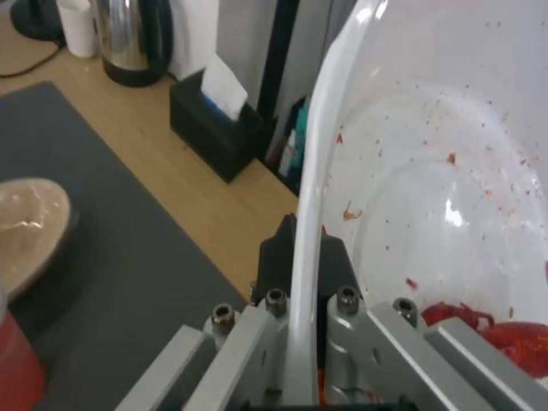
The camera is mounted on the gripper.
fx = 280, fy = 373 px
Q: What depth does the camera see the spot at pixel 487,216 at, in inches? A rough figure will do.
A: 7 inches
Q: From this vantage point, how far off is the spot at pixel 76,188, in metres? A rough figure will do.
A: 0.56 metres
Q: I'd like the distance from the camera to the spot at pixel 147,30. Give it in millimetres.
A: 695 millimetres
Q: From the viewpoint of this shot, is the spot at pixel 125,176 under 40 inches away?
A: yes
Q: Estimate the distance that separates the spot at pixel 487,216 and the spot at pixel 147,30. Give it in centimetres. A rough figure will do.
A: 77 centimetres
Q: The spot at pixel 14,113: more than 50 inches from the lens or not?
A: no
